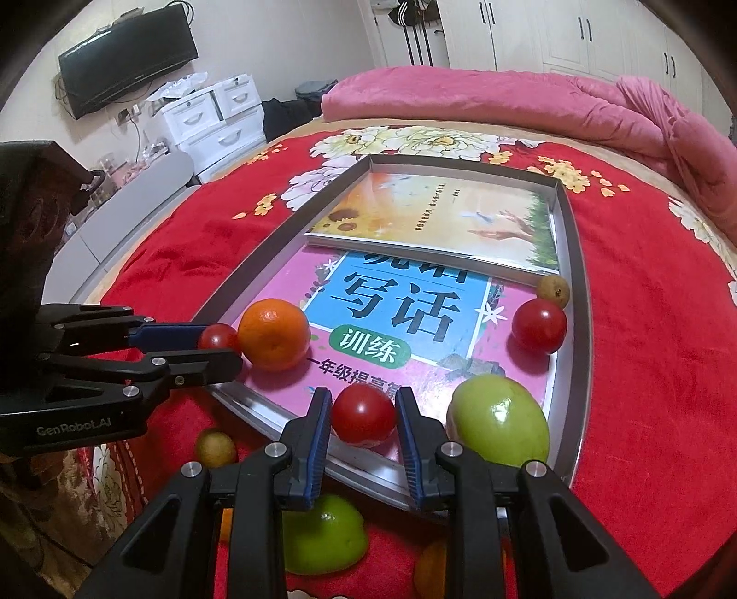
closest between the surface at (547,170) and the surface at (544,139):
the surface at (547,170)
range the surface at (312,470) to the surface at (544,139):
62.4 cm
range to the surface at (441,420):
13.0 cm
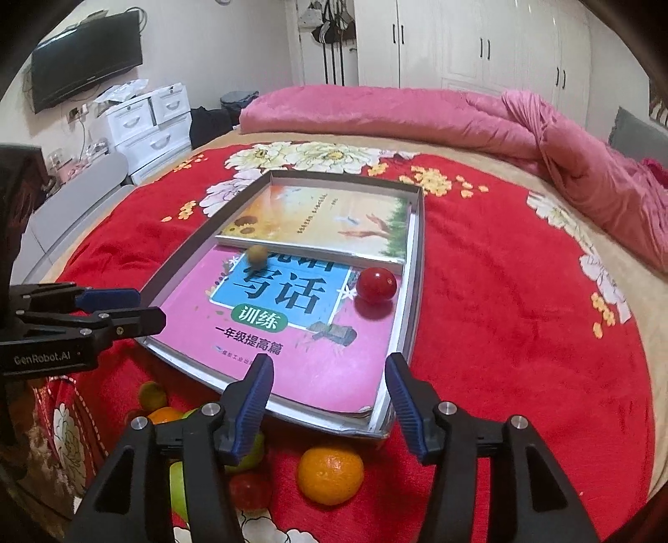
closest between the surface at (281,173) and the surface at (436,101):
the surface at (281,173)
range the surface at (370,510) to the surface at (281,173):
40.2 cm
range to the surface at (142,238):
29.8 cm
